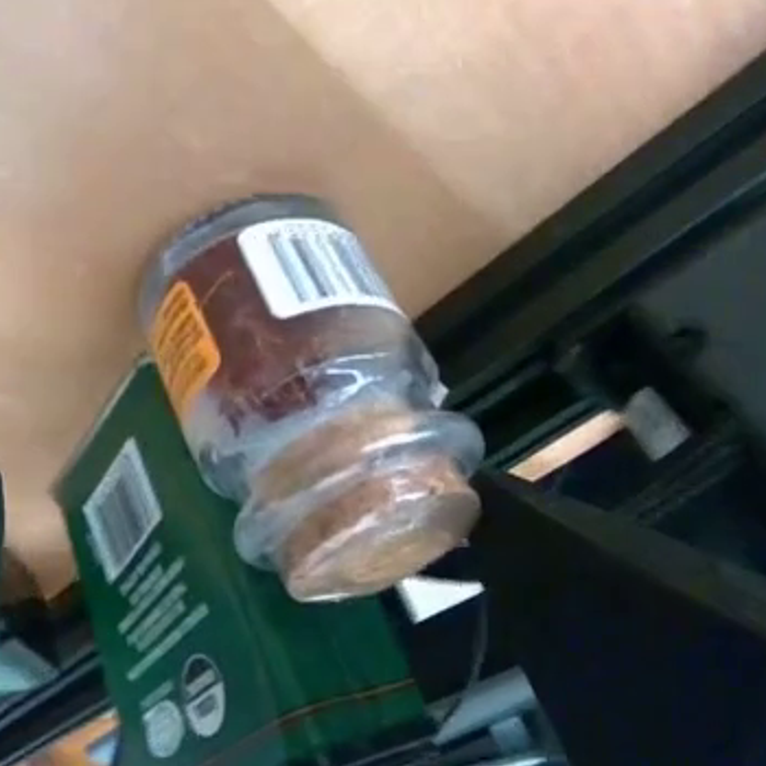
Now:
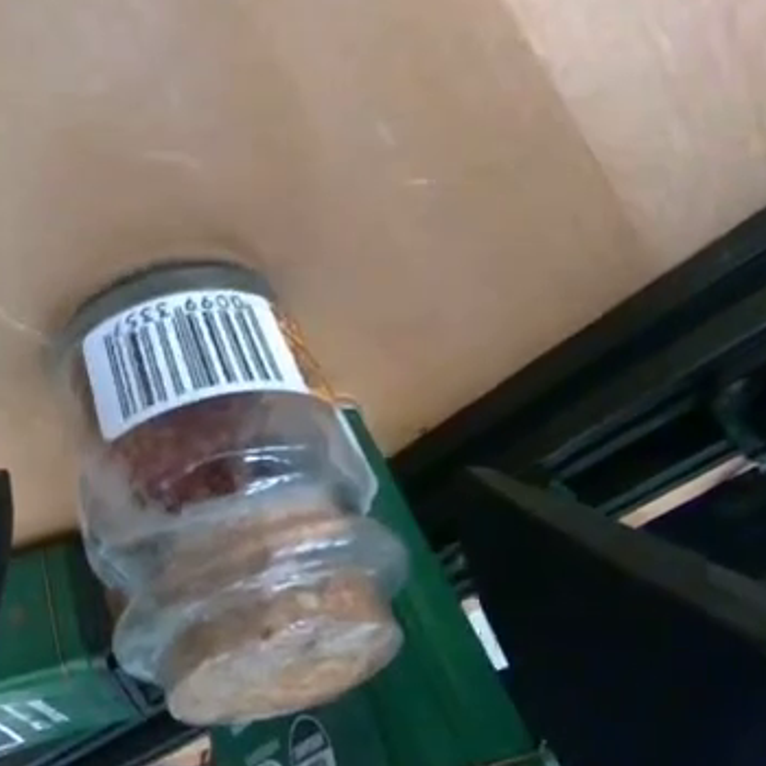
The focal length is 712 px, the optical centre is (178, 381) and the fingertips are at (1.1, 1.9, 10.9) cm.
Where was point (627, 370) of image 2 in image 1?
[480, 339]
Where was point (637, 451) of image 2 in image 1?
[499, 417]
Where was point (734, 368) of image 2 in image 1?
[573, 333]
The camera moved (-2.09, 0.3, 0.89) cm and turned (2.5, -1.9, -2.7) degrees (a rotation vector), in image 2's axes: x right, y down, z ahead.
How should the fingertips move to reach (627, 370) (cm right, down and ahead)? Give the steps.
Same point in image 1: (480, 339)
Lens distortion: small
Corrected for the turn = (480, 339) rotated by (-2.5, 1.9, 2.7) degrees = (509, 385)
Parallax in x = 509 - 627 = -118 px
Pixels from centre = 509 - 178 = 331 px
Depth = (focal length * move right - pixels from centre * move ahead) / parallax = (712 * (-2.09) - 331 * 0.89) / (-118) = (-1488.08 - 294.59) / (-118) = -1782.67 / (-118) = 15.1 cm
Right of the camera = (x - centre x) * depth / focal length = (627 - 178) * 15.1 / 712 = 9.5 cm
Down from the camera = (y - centre y) * depth / focal length = (370 - 381) * 15.1 / 712 = -0.2 cm
From the fingertips = (right, down, depth) - fingertips = (9.5, -0.2, 15.1) - (1.1, 1.9, 10.9) = (8.4, -2.1, 4.2) cm
Between the fingers? no
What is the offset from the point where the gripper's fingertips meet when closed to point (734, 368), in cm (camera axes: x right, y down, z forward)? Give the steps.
Same point in image 1: (573, 333)
Lens distortion: small
Corrected for the turn = (573, 333) rotated by (-2.5, 1.9, 2.7) degrees = (605, 383)
Parallax in x = 605 - 734 = -129 px
Pixels from centre = 605 - 178 = 427 px
Depth = (focal length * move right - pixels from centre * move ahead) / parallax = (712 * (-2.09) - 427 * 0.89) / (-129) = (-1488.08 - 380.03) / (-129) = -1868.11 / (-129) = 14.5 cm
Right of the camera ~ 11.5 cm
Down from the camera ~ -0.3 cm
From the fingertips = (right, down, depth) - fingertips = (11.5, -0.3, 14.5) - (1.1, 1.9, 10.9) = (10.4, -2.2, 3.6) cm
Between the fingers? no
